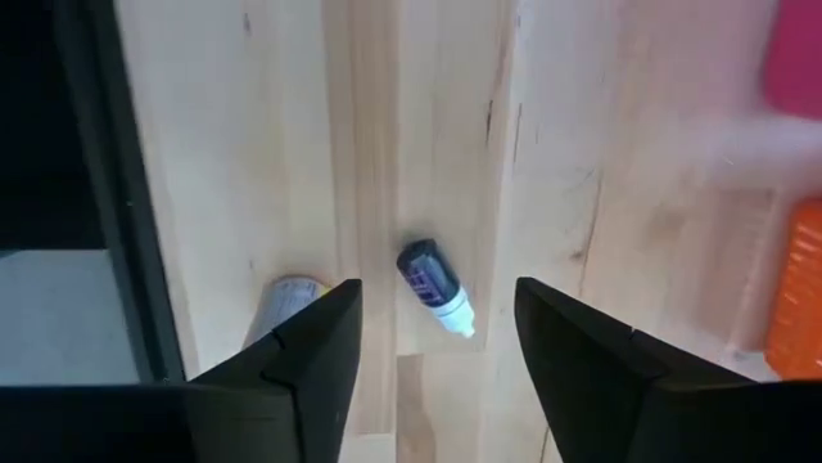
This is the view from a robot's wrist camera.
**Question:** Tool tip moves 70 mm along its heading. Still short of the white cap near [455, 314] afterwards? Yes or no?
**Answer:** No

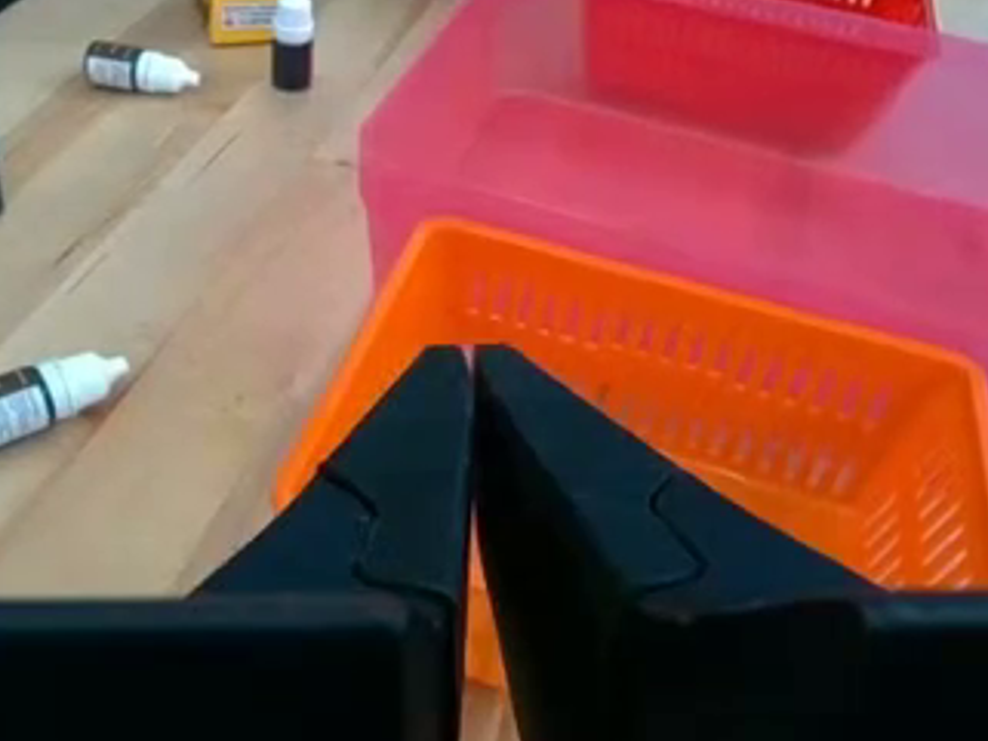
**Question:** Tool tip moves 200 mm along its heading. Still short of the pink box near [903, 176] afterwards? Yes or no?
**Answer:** Yes

